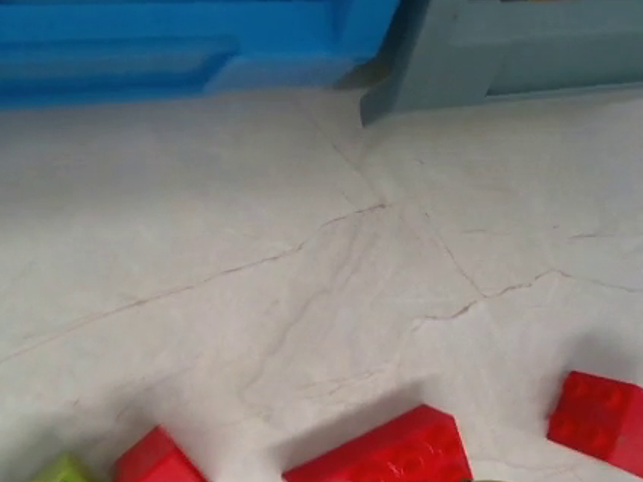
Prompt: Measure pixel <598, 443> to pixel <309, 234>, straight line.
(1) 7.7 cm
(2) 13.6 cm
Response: (2) 13.6 cm

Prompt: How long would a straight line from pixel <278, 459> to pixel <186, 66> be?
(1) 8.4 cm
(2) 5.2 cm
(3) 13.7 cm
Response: (3) 13.7 cm

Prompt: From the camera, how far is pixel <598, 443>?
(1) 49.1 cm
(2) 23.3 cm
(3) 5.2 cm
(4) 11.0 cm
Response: (2) 23.3 cm

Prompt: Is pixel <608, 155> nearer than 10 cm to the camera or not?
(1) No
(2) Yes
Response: (1) No

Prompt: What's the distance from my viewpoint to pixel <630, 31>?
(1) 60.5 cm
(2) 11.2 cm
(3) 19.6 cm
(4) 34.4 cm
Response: (3) 19.6 cm

